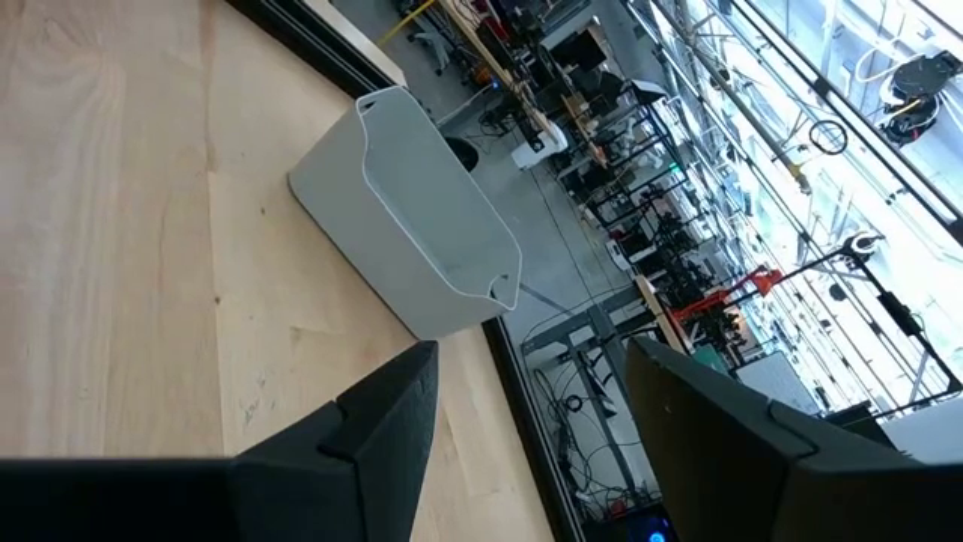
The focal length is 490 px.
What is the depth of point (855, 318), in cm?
350.9
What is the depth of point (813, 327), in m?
3.707
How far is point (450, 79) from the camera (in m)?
4.326
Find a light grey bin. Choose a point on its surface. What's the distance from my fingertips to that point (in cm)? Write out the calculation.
Where the fingertips would meet: at (531, 356), depth ≈ 10.9 cm
Light grey bin: at (388, 216), depth ≈ 34.6 cm
Ahead = object depth − fingertip depth = 34.6 − 10.9 = 23.7 cm
Right of the fingertips ≈ -7.9 cm
Down from the fingertips ≈ -6.0 cm
Straight-line distance = √(ahead² + right² + down²) = √(23.7² + (-7.9)² + (-6.0)²) = 25.7 cm
